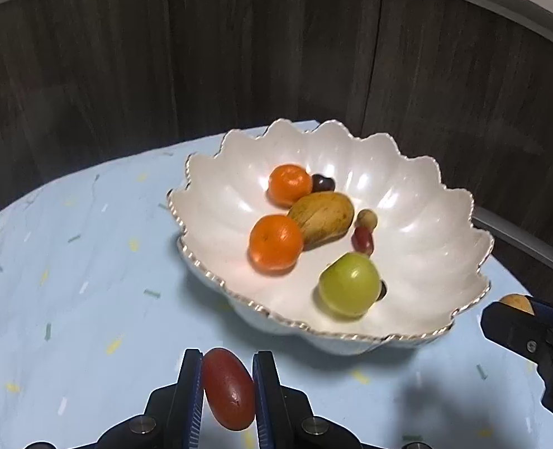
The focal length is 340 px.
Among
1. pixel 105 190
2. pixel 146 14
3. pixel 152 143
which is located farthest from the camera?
pixel 152 143

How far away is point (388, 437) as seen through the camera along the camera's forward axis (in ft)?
0.65

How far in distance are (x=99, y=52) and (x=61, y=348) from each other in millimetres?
456

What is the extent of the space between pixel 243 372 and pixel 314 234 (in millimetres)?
207

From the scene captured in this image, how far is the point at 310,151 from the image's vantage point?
0.39 m

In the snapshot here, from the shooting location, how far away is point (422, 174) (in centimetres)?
35.5

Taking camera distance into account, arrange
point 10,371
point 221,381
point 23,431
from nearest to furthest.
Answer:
point 221,381
point 23,431
point 10,371

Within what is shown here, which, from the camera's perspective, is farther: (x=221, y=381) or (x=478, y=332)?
(x=478, y=332)

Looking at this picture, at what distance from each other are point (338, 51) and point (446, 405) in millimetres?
478

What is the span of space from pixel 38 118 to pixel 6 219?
0.17 metres

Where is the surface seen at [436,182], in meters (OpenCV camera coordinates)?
(0.173, -0.049, 0.341)

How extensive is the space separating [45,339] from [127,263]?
104 millimetres

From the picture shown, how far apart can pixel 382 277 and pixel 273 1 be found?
442 millimetres

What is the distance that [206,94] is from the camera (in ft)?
2.07

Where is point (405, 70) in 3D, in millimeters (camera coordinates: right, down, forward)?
(195, -231, 448)

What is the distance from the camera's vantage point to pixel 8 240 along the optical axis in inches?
11.65

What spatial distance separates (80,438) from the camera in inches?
6.65

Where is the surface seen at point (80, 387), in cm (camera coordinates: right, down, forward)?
(-14.1, 11.6, 19.8)

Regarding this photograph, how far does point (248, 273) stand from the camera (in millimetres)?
289

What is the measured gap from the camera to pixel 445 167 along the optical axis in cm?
50.4

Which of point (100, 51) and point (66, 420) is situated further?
point (100, 51)

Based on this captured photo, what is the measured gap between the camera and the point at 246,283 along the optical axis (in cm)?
27.6
